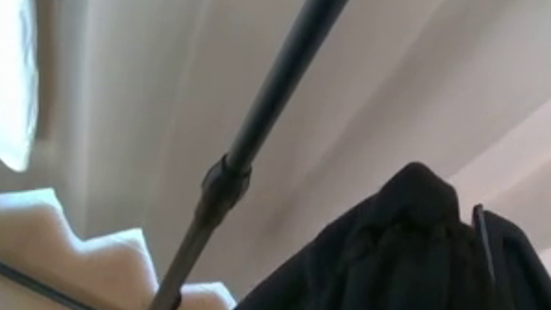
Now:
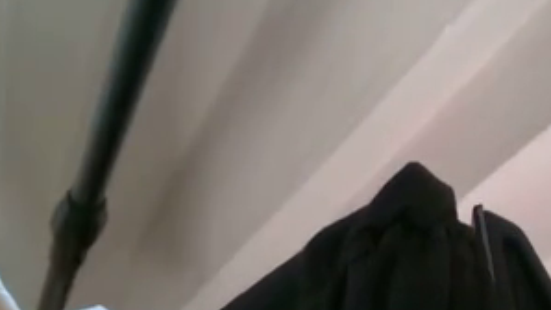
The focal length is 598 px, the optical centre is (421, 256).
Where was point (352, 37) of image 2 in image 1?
[494, 67]
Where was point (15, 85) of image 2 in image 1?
[198, 73]
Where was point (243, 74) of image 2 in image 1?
[389, 89]
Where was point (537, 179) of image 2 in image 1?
out of view
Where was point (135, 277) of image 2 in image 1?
[256, 263]
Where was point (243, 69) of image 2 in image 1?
[390, 84]
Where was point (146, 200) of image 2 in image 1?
[282, 192]
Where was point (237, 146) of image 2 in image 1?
[371, 155]
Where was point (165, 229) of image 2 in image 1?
[292, 222]
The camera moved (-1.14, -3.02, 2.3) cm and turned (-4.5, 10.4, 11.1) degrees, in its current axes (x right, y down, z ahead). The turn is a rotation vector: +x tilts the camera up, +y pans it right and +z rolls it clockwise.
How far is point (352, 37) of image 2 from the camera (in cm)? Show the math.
In image 1: (494, 67)
Lens distortion: small
Without the rotation = (494, 67) rotated by (4.5, -10.4, -11.1) degrees = (343, 14)
Parallax in y = 14 - 37 = -23 px
Pixels from centre = 14 - 256 = -242 px
Depth = (focal length * move down - pixels from centre * move ahead) / parallax = (598 * (-3.02) - (-242) * 2.3) / (-23) = (-1805.96 - (-556.6)) / (-23) = -1249.36 / (-23) = 54.3 cm
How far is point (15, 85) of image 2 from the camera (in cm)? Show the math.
In image 1: (198, 73)
Lens distortion: too large to triangulate
Estimated depth ≈ 67.6 cm
